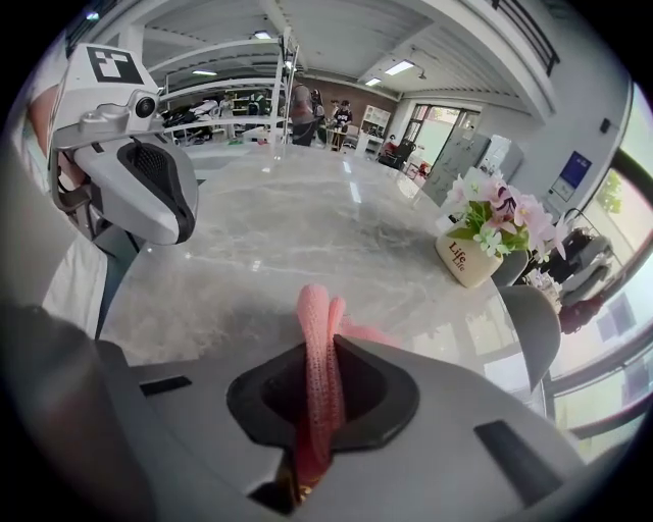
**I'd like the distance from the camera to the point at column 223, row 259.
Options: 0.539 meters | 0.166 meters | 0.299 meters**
0.166 meters

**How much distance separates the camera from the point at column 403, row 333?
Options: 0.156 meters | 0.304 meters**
0.156 meters

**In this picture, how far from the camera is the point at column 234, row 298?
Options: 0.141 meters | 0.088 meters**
0.141 meters

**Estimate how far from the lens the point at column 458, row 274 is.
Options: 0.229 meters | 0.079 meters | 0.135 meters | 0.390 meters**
0.229 meters

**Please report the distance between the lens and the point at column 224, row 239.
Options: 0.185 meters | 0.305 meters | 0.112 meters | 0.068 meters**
0.185 meters

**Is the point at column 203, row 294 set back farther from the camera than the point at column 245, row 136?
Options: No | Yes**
No

